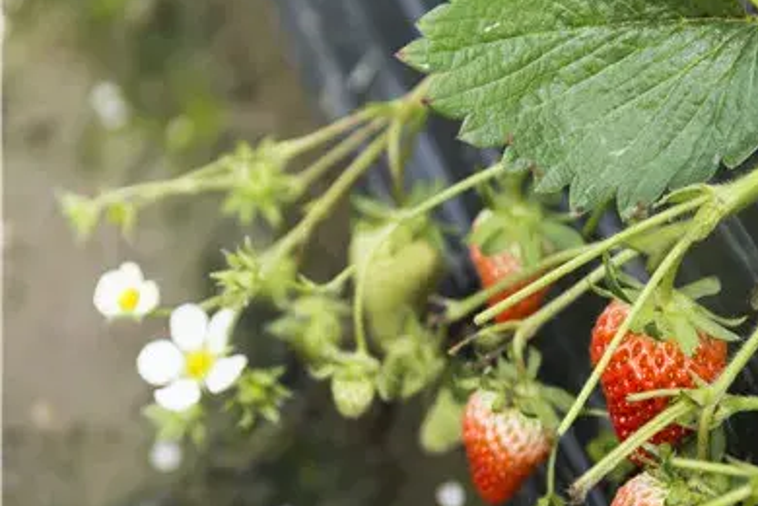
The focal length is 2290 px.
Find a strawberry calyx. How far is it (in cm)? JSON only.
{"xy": [671, 310], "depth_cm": 54.6}
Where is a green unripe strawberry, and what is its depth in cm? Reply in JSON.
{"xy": [393, 273], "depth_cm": 67.7}
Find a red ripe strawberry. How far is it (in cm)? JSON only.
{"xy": [648, 372], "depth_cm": 55.6}
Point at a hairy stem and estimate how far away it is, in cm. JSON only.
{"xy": [589, 255], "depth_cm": 53.8}
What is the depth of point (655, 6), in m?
0.56
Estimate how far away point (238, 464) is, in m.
0.86
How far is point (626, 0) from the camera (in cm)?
55.9
